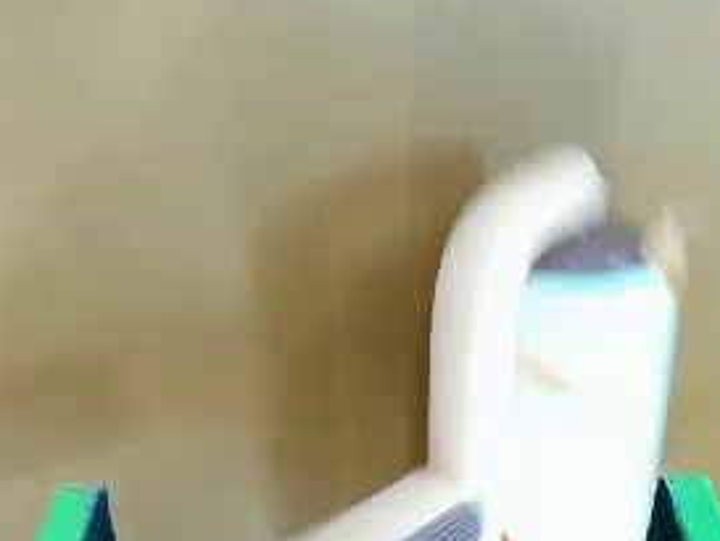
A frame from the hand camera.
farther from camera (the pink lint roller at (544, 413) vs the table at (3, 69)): pink lint roller
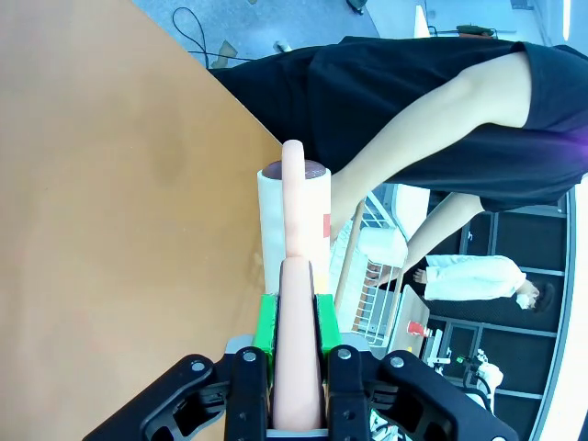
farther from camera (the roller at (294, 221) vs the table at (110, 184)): table
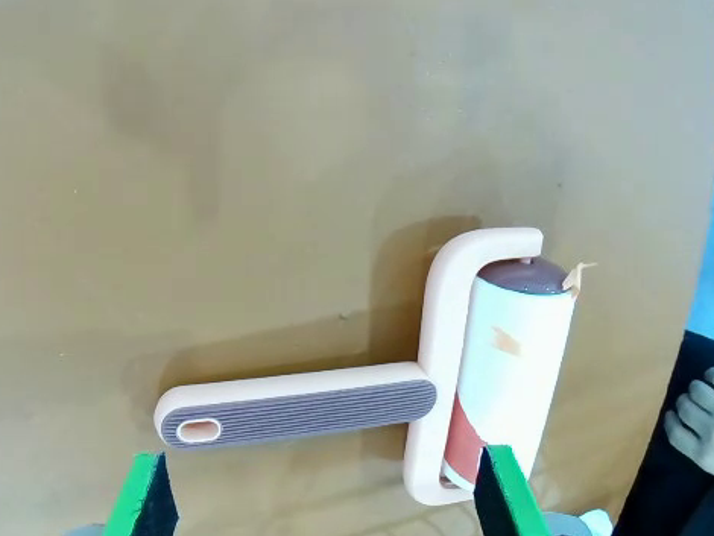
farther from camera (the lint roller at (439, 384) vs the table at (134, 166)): lint roller
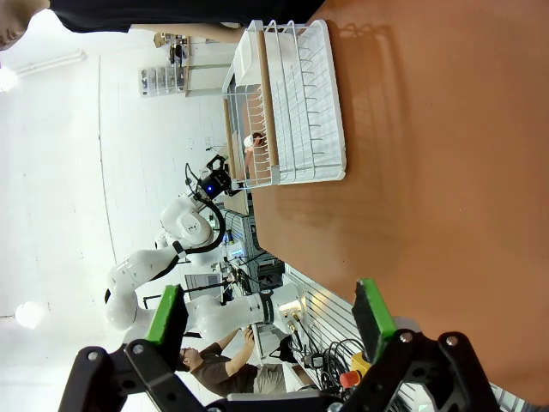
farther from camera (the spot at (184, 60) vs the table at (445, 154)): spot at (184, 60)
